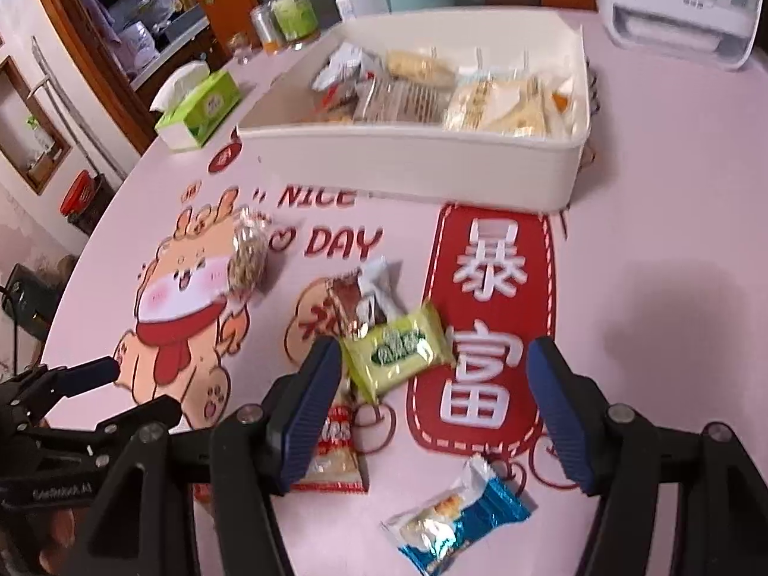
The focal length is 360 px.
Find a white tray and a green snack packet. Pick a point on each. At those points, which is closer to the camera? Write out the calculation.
White tray: pixel (411, 160), depth ~ 27.3 cm
Green snack packet: pixel (408, 345), depth ~ 22.7 cm
Compare the depths: 22.7 < 27.3
Closer: green snack packet
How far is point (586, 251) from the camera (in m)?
0.263
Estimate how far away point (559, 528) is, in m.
0.160
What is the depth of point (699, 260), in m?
0.238
